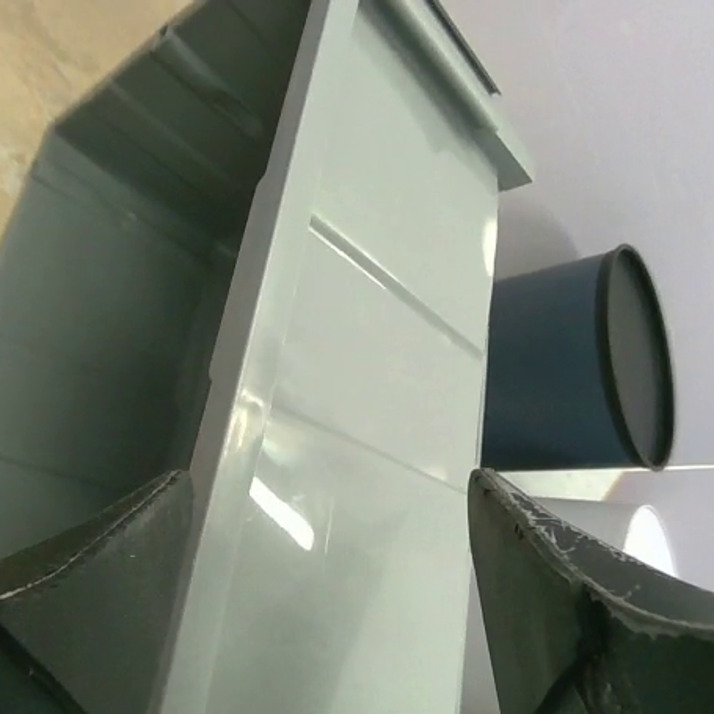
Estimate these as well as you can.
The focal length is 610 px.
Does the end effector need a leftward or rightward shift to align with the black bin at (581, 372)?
right
